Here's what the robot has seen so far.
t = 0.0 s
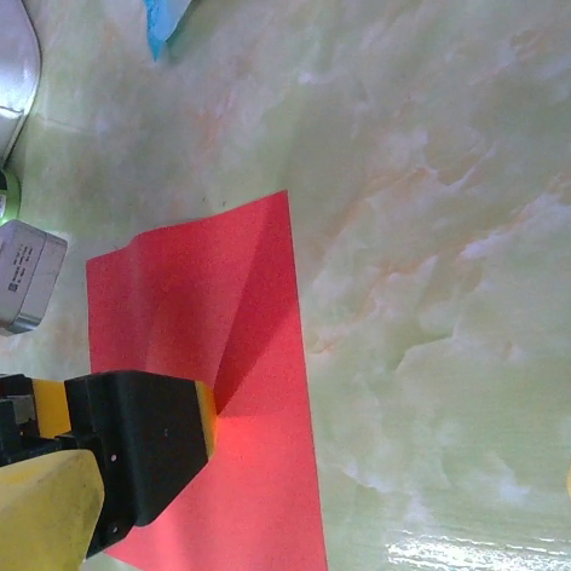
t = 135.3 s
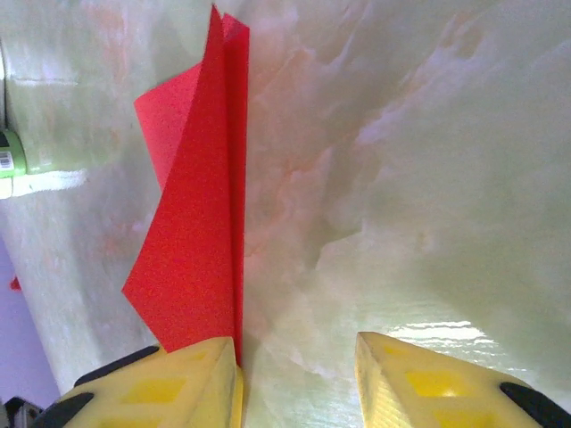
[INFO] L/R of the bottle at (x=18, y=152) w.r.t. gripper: Left.
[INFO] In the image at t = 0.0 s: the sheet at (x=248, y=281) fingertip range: 0.145 m.
